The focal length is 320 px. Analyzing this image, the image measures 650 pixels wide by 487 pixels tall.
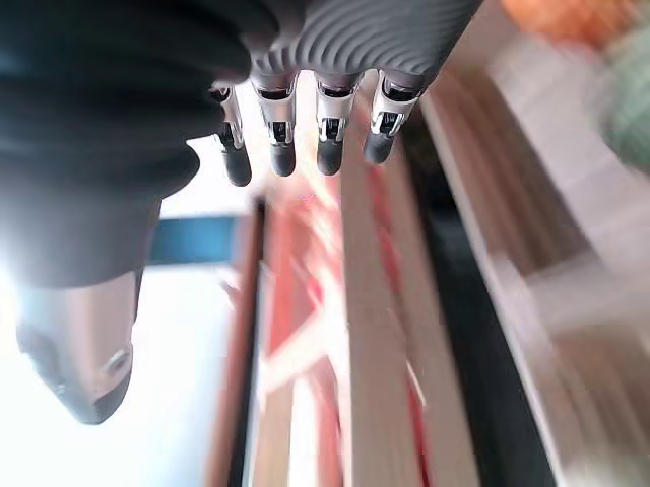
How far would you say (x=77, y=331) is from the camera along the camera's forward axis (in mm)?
70

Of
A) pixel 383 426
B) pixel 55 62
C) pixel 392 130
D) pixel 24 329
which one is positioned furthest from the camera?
pixel 383 426

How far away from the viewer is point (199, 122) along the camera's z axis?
0.07m

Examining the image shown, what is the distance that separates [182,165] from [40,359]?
5.3 centimetres

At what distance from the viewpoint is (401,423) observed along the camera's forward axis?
320 mm

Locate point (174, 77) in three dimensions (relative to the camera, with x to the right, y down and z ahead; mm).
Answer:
(-23, -30, 54)

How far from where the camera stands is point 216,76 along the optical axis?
2.42 inches

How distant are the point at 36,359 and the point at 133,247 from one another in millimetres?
34

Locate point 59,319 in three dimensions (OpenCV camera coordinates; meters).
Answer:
(-0.051, 0.012, 0.066)

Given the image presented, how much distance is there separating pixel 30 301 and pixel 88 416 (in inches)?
1.84

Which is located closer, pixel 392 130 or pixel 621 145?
pixel 392 130

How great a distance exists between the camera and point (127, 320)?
0.08m

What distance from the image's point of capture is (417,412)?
0.33m

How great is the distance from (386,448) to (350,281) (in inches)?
6.82

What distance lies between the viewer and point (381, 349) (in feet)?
1.16

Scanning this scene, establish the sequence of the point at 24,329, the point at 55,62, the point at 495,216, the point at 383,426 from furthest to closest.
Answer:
the point at 495,216, the point at 383,426, the point at 24,329, the point at 55,62

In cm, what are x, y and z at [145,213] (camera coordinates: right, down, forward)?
(-3.2, -0.9, 6.4)

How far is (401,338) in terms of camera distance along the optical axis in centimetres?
37.2

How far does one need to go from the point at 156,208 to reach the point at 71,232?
0.02m

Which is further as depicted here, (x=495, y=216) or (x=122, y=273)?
(x=495, y=216)

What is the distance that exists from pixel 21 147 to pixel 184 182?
27 mm

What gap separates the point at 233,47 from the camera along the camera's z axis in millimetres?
60

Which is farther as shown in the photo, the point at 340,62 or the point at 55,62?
the point at 340,62
